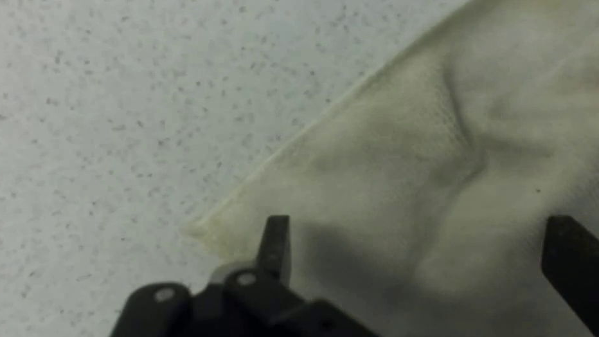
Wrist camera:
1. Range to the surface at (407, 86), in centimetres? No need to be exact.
around 16 centimetres
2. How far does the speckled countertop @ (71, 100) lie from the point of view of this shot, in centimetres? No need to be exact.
around 17 centimetres
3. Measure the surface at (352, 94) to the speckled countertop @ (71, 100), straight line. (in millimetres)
around 100 millimetres
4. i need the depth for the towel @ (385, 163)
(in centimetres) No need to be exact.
around 17 centimetres
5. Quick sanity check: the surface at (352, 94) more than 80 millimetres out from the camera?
yes
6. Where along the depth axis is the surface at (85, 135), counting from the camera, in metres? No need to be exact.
around 0.18 metres
